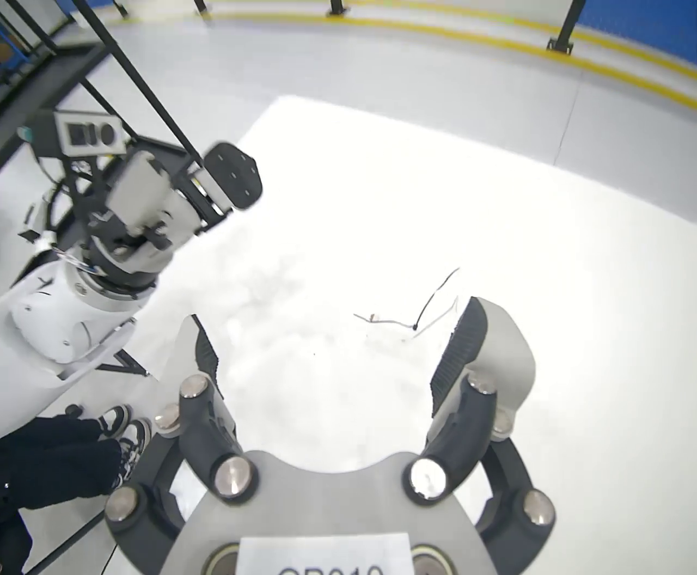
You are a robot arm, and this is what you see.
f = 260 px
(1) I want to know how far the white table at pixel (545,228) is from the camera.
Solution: 36.8 centimeters
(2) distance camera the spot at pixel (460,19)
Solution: 157.6 centimeters
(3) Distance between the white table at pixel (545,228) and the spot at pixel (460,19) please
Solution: 218.4 centimeters
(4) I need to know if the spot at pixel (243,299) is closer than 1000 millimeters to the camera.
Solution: yes
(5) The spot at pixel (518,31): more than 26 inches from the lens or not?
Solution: yes
